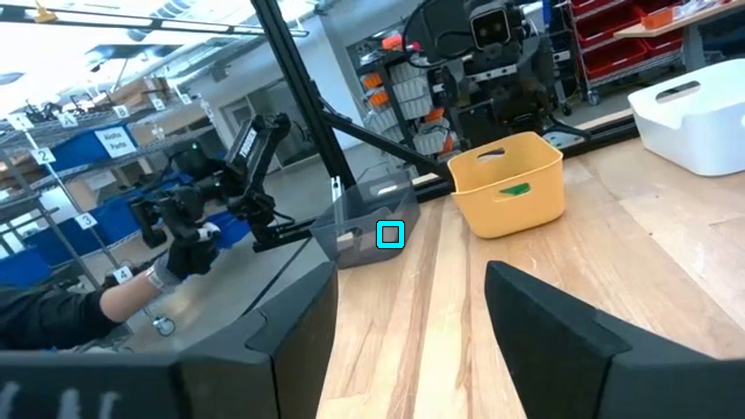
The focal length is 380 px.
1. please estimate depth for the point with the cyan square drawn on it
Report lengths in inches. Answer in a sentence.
The point with the cyan square drawn on it sits about 21.9 inches away.
